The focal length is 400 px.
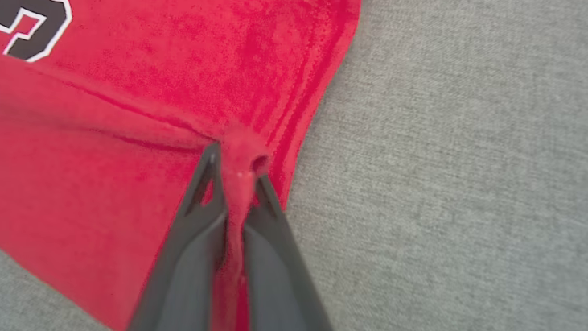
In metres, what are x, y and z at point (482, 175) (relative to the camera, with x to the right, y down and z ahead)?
(0.064, 0.003, 0.153)

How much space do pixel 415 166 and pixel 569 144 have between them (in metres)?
0.053

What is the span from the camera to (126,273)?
14.3cm

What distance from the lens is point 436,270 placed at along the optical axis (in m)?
0.144

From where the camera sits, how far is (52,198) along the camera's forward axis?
0.500ft

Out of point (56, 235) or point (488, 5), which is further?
point (488, 5)

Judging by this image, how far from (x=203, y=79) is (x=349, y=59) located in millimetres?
62

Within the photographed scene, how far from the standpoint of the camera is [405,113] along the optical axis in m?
0.161

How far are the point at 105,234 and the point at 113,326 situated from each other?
0.108ft

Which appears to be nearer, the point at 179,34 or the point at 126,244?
the point at 126,244

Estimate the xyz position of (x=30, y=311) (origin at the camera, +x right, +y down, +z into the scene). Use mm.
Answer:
(-105, 60, 147)

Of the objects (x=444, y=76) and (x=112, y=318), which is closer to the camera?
(x=112, y=318)

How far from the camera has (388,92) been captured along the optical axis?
6.46 inches

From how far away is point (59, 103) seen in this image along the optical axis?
0.153 metres

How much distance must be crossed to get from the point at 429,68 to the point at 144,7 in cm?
13.3

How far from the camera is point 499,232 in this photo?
14.7cm

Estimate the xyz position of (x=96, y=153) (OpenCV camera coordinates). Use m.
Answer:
(-0.083, -0.004, 0.156)

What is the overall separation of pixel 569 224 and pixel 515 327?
0.038 m

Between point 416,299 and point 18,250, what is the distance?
152 mm

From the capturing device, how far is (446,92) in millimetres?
163

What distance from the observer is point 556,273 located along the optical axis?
0.143 m
